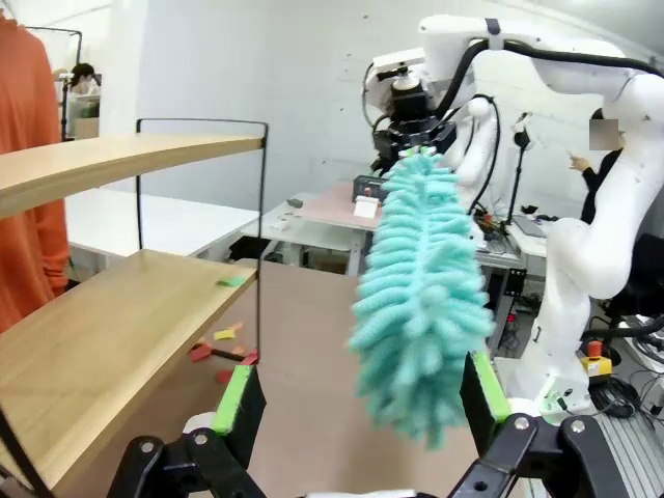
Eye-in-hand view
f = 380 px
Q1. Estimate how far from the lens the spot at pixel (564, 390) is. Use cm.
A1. 65.7 cm

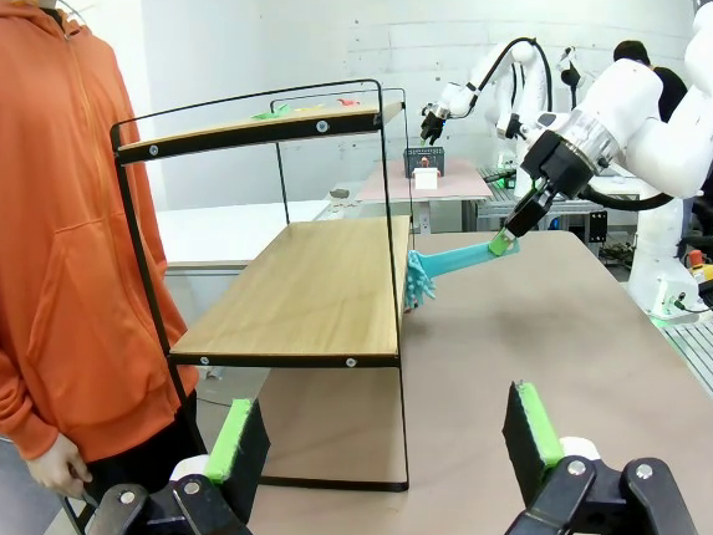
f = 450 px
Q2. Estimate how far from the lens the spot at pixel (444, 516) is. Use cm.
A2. 36.2 cm

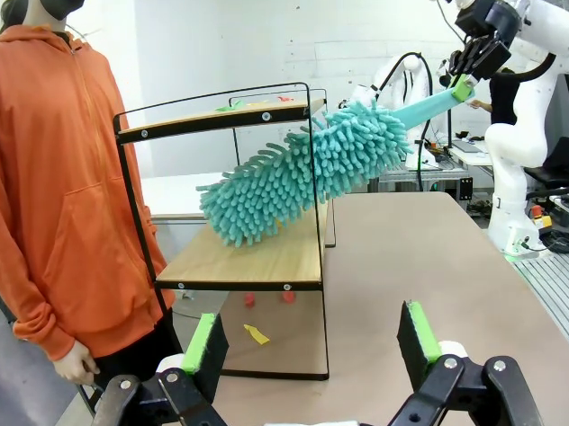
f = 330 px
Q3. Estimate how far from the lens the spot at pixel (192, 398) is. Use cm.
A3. 8.3 cm

